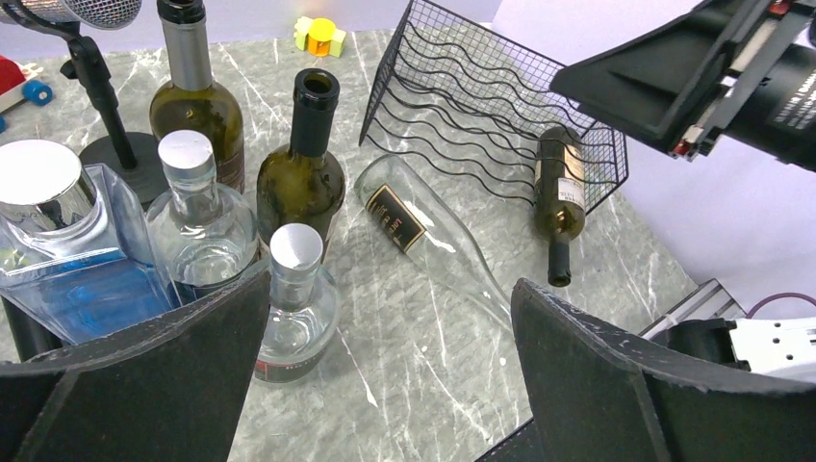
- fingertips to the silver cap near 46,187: 146 millimetres
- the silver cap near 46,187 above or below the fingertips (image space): above
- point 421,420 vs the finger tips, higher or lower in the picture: lower
